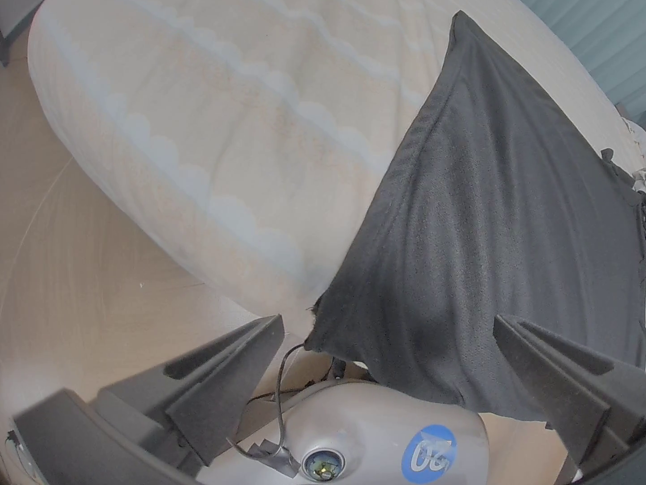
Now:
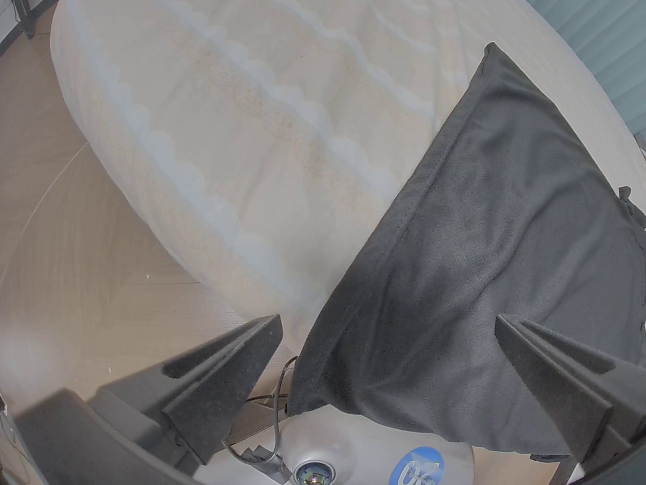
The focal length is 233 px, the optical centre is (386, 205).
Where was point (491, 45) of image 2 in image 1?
[459, 13]
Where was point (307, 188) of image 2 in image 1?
[275, 149]
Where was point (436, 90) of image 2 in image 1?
[401, 57]
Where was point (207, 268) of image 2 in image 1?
[185, 237]
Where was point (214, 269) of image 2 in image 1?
[191, 237]
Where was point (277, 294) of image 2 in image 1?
[252, 254]
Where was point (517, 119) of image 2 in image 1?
[487, 82]
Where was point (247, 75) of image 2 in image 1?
[215, 55]
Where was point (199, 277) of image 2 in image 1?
[179, 250]
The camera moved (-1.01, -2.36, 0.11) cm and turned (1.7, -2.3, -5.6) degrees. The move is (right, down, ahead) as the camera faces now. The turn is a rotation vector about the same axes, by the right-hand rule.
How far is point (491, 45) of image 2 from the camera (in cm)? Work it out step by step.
In image 1: (459, 13)
Lens distortion: too large to triangulate
Depth ≈ 26.0 cm
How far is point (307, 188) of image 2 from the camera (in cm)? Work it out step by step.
In image 1: (275, 149)
Lens distortion: too large to triangulate
Depth ≈ 11.9 cm
